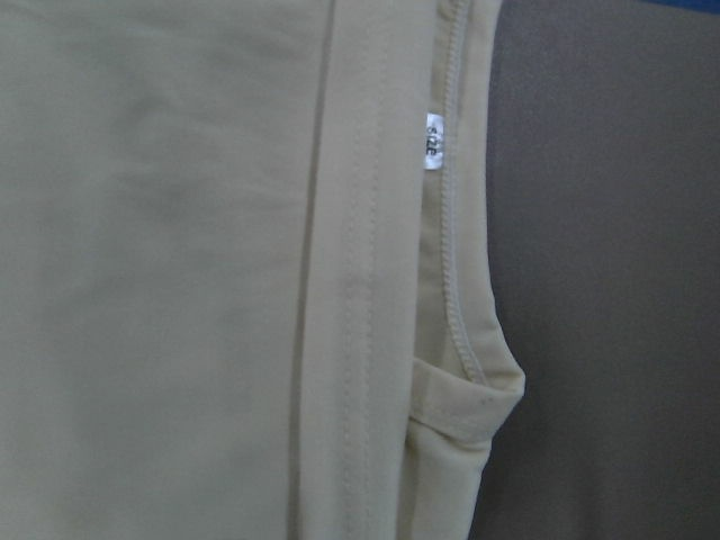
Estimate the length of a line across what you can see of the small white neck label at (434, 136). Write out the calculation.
Real size ≈ 2.0 cm
Edges: (433, 170), (436, 114)
Size in pixels = √((436 − 433)² + (170 − 114)²) = 56 px
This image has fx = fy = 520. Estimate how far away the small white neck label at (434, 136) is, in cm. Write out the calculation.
Depth = focal length × real size ÷ size in pixels = 520 × 2.0 ÷ 56 = 18.6 cm
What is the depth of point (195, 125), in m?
0.17
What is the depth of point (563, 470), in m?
0.17
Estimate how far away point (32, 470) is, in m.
0.16
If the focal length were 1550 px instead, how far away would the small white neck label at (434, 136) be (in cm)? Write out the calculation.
Depth = focal length × real size ÷ size in pixels = 1550 × 2.0 ÷ 56 = 55.4 cm
